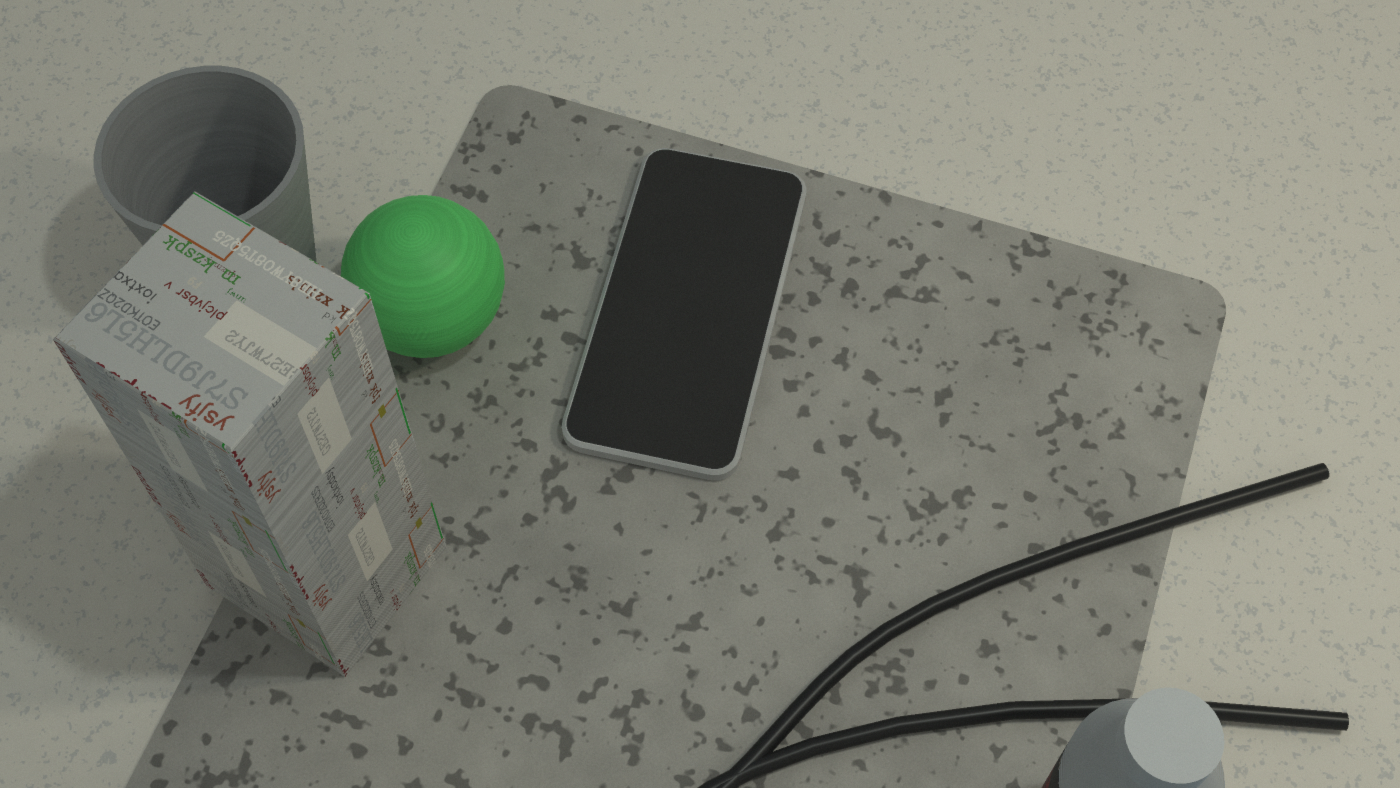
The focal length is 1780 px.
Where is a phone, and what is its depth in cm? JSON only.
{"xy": [686, 315], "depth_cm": 75.1}
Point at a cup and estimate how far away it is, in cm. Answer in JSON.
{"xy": [208, 153], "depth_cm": 74.2}
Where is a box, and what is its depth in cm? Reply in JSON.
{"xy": [263, 426], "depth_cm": 52.4}
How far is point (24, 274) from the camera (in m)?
0.77
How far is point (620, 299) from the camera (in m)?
0.76
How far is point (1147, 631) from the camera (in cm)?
69.2
